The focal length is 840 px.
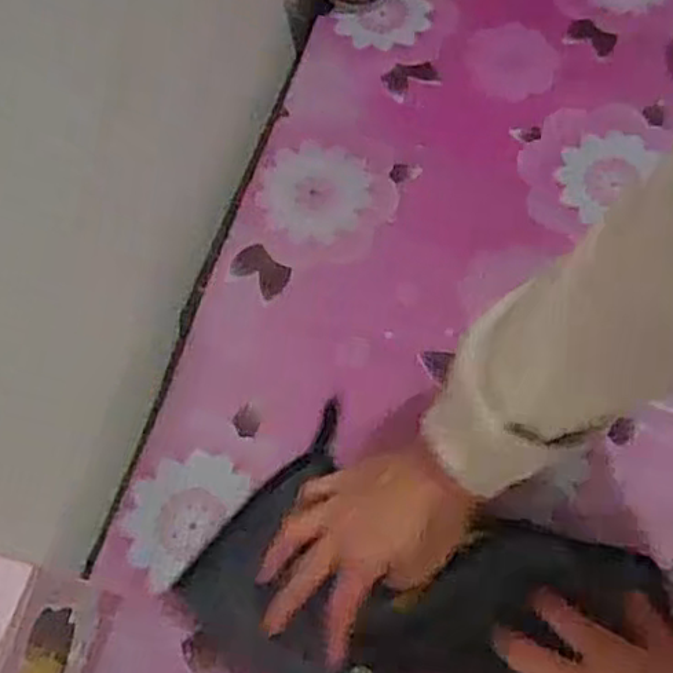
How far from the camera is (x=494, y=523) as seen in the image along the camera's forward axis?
23.33 inches

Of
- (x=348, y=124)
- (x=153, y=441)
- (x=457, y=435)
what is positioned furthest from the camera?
(x=348, y=124)

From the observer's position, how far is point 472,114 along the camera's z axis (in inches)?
29.97

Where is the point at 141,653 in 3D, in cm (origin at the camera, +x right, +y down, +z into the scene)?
(-13.3, 21.8, 61.8)

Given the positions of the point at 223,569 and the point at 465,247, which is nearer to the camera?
the point at 223,569

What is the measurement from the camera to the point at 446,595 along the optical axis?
56.2 centimetres

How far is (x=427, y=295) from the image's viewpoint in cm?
68.5

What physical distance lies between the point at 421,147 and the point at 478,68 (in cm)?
11.4

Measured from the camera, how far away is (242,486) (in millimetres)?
636

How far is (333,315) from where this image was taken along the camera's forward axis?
685 millimetres

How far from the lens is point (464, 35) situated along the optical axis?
0.798 meters

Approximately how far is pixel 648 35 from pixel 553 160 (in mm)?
189

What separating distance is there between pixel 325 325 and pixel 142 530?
20.4 cm

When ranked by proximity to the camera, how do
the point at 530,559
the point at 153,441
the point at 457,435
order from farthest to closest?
the point at 153,441, the point at 530,559, the point at 457,435

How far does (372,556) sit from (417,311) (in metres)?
0.200

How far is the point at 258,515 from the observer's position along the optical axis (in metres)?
0.625

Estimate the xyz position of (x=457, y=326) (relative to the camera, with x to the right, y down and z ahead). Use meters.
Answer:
(0.099, -0.009, 0.675)

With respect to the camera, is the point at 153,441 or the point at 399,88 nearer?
the point at 153,441

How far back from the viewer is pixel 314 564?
58.7cm

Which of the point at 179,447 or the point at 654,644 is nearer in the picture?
the point at 654,644

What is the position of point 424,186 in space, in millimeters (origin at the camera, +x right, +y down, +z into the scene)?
(79, -133, 727)

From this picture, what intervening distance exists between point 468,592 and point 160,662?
22.4 centimetres

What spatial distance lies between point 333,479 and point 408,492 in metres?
0.053
